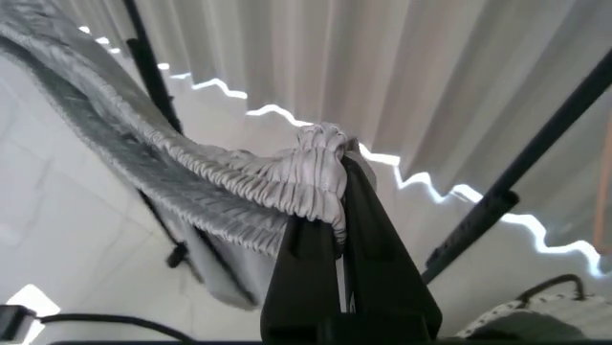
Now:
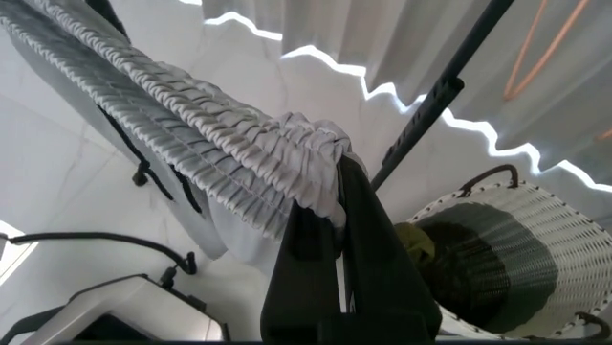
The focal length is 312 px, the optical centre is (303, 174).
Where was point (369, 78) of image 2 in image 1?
[403, 167]
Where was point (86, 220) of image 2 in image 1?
[115, 303]
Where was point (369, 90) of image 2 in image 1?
[403, 179]
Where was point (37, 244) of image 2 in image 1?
[64, 326]
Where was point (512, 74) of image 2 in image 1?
[554, 168]
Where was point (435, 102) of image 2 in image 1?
[487, 212]
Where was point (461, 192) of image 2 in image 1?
[518, 302]
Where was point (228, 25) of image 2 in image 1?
[268, 116]
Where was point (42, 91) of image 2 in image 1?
[98, 172]
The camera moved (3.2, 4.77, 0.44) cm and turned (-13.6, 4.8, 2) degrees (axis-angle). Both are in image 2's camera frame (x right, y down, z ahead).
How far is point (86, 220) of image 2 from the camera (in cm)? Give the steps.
Same point in image 1: (115, 303)
Lens distortion: small
Corrected for the turn = (115, 303) rotated by (13.6, -4.8, -2) degrees = (96, 234)
Shift in y = 234 - 220 = 14 px
Pixels from centre = 234 - 174 = 60 px
Depth = (focal length * move down - pixels from centre * move ahead) / shift = (312 * 4.77 - 60 * 0.44) / 14 = (1488.24 - 26.4) / 14 = 1461.84 / 14 = 104.4 cm
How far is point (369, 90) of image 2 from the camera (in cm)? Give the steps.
Same point in image 1: (403, 179)
Lens distortion: small
Corrected for the turn = (403, 179) rotated by (13.6, -4.8, -2) degrees = (376, 101)
Shift in y = 101 - 90 = 11 px
Pixels from centre = 101 - 174 = -73 px
Depth = (focal length * move down - pixels from centre * move ahead) / shift = (312 * 4.77 - (-73) * 0.44) / 11 = (1488.24 - (-32.12)) / 11 = 1520.36 / 11 = 138.2 cm
